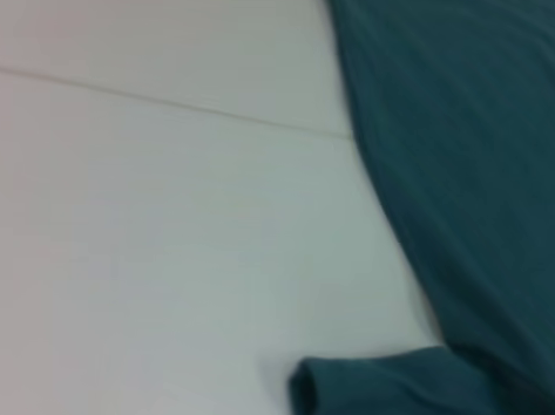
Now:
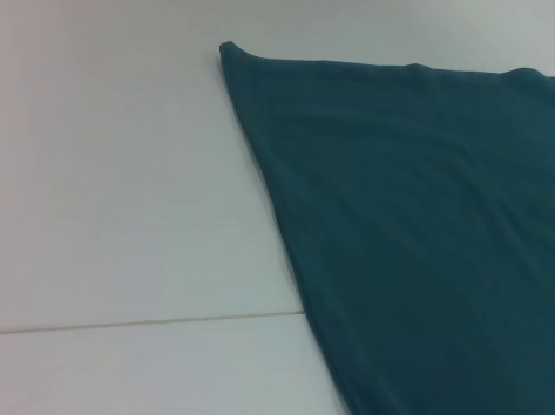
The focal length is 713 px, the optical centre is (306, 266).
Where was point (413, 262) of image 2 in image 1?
[481, 122]
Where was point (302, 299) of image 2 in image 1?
[353, 126]
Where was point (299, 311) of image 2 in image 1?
[348, 136]
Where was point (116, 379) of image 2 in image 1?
[137, 146]
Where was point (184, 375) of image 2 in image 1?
[213, 162]
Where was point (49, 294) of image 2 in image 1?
[77, 51]
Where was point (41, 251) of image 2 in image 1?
[76, 9]
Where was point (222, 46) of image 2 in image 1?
out of view
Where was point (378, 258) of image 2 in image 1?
[443, 109]
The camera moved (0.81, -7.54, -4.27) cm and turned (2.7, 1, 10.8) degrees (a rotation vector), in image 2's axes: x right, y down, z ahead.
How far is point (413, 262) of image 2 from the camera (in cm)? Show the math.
Same point in image 1: (481, 122)
Lens distortion: small
With the camera's turn undone = (481, 122) rotated by (-2.7, -1, -10.8) degrees = (440, 128)
Shift in y = 128 − 262 = -134 px
Pixels from centre = 128 − 266 = -138 px
Depth = (focal length × move down − pixels from centre × move ahead) ÷ shift = (713 × (-7.54) − (-138) × (-4.27)) ÷ (-134) = (-5376.02 − 589.26) ÷ (-134) = -5965.28 ÷ (-134) = 44.5 cm
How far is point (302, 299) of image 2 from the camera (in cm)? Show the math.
Same point in image 1: (353, 126)
Lens distortion: small
With the camera's turn undone = (353, 126) rotated by (-2.7, -1, -10.8) degrees = (317, 155)
Shift in y = 155 − 299 = -144 px
Pixels from centre = 155 − 266 = -111 px
Depth = (focal length × move down − pixels from centre × move ahead) ÷ shift = (713 × (-7.54) − (-111) × (-4.27)) ÷ (-144) = (-5376.02 − 473.97) ÷ (-144) = -5849.99 ÷ (-144) = 40.6 cm
